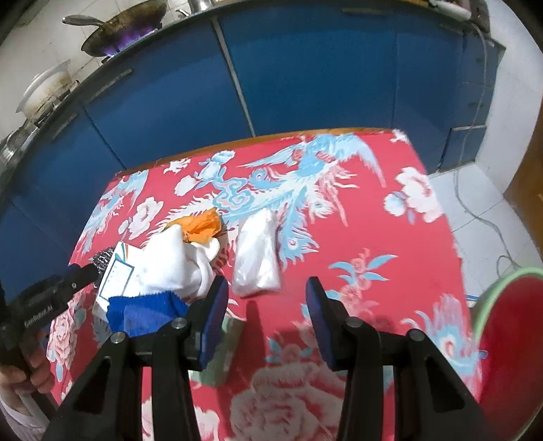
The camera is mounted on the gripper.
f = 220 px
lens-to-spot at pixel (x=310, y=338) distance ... 13.8 cm.
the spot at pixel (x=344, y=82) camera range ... 46.9 cm.
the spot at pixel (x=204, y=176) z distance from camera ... 28.3 cm.
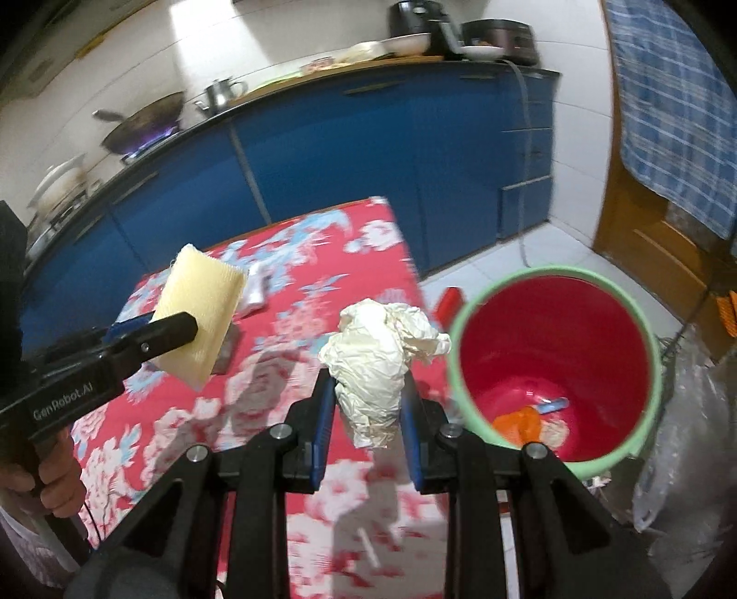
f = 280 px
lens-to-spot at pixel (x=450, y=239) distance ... 100.6 cm.
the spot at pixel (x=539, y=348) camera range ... 37.2 cm.
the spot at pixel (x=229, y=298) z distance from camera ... 16.9 cm.
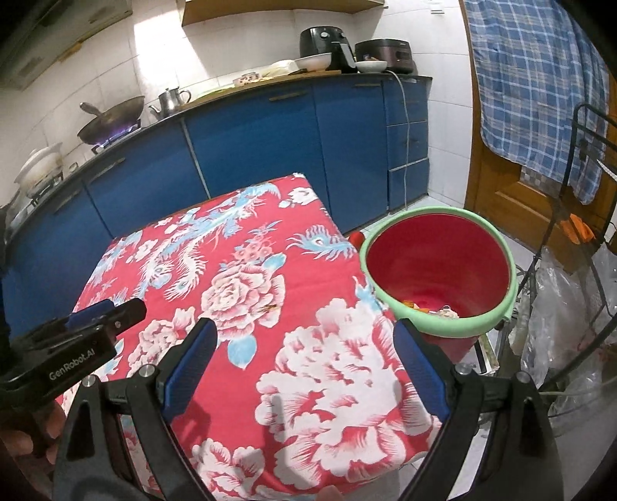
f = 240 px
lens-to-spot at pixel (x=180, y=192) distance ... 67.5 cm.
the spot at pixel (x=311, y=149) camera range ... 84.6 cm.
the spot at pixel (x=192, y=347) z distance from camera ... 8.4 cm.
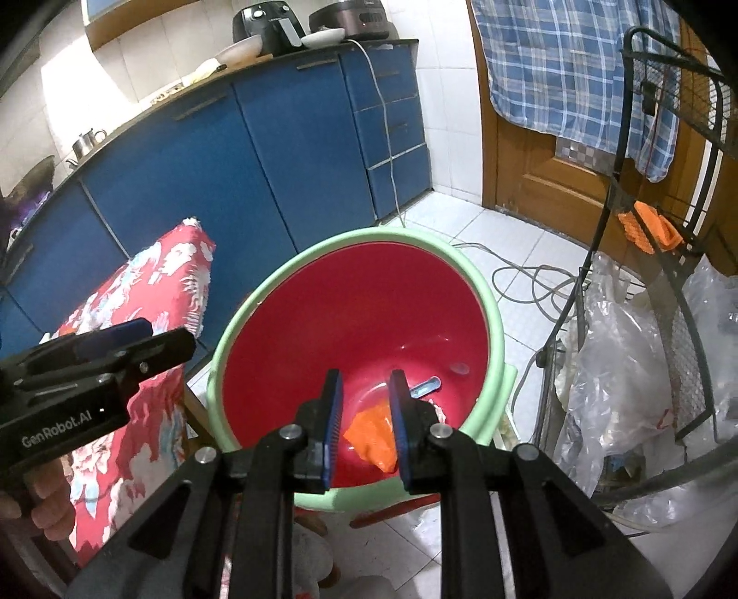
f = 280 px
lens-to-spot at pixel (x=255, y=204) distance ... 76.2 cm.
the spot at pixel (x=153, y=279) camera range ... 29.0 cm.
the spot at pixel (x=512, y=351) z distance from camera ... 70.7 cm.
